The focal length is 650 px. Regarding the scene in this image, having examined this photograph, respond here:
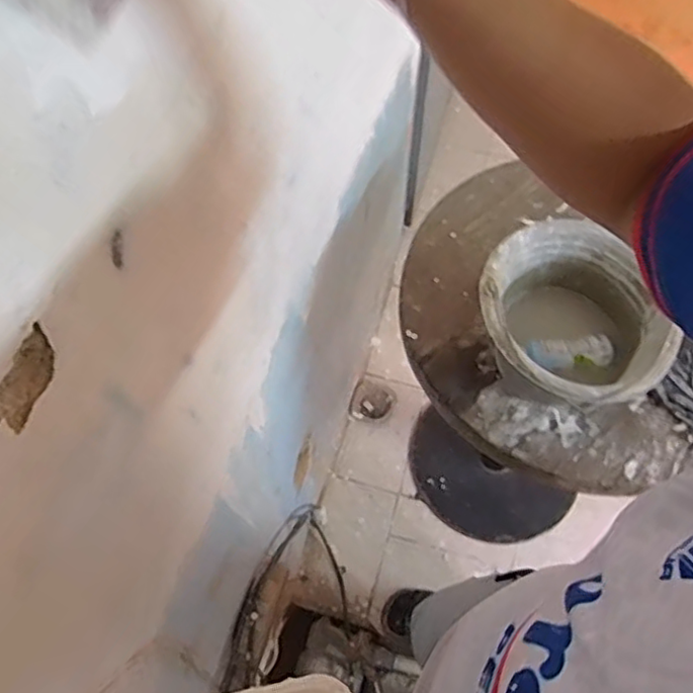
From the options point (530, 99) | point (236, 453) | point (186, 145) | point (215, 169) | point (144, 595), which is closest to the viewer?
point (530, 99)

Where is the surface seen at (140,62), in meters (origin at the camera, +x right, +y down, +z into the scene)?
(-0.122, -0.168, 0.394)

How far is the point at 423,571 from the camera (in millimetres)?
1559

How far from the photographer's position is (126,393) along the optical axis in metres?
0.493

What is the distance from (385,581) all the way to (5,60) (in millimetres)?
1446

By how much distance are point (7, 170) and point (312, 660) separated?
1386mm

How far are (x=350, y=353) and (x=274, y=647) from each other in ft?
2.402

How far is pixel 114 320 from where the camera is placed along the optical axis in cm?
44.6

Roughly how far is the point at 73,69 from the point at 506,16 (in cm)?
22.3

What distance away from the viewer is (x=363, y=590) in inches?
60.10

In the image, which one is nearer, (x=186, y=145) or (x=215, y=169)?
(x=186, y=145)

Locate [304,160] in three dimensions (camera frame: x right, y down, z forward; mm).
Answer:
(-52, -229, 813)

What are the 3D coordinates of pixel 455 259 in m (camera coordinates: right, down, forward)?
(0.177, -0.140, 1.050)

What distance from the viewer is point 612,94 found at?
1.221ft

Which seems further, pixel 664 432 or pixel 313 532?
pixel 313 532

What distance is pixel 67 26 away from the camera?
32.3 cm

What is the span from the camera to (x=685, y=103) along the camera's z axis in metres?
0.380

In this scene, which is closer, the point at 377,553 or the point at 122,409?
the point at 122,409

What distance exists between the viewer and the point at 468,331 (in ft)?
3.248

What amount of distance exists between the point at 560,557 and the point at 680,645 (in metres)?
1.384

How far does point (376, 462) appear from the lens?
1.674 meters

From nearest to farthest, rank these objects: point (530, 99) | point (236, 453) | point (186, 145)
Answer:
point (530, 99)
point (186, 145)
point (236, 453)

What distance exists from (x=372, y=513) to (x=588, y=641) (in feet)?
4.440
